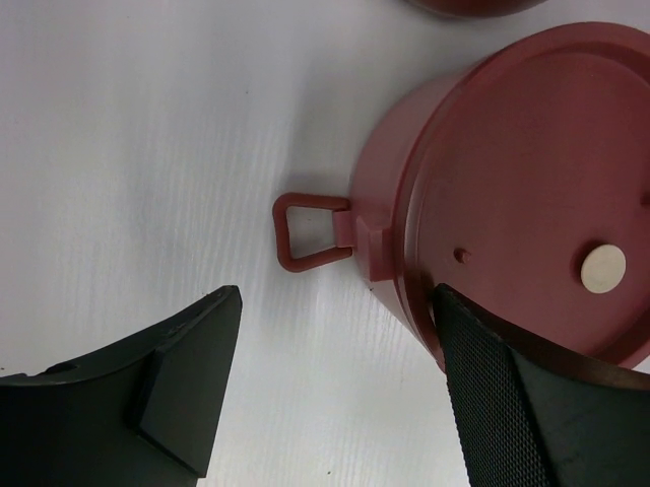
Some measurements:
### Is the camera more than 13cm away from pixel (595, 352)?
Yes

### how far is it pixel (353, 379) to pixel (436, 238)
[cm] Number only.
11.3

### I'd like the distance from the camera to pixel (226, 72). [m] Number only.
0.176

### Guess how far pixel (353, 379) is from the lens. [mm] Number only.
222

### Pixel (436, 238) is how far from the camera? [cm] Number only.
14.4

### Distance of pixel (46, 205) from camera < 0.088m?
No

